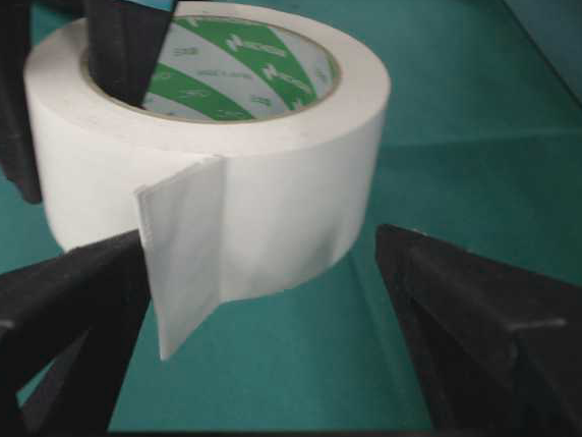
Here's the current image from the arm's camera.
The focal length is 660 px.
The z-distance from the camera to the green-printed core seen at (254, 65) is 9.1 inches.
The camera is separated from the point at (298, 230) by 6.7 inches.
The distance from the camera to the point at (219, 91) comes out to 9.4 inches.
For the point at (327, 237) versus the point at (444, 149), the deeper object is the point at (444, 149).
Looking through the camera, the point at (62, 225) is about 7.2 inches away.
The distance between the lens and the point at (286, 309) is 13.7 inches.
Taking depth into account, the green-printed core seen at (254, 65) and the point at (219, 91) are 0.7 inches apart.
The range from the camera to the point at (103, 85) is 7.0 inches.
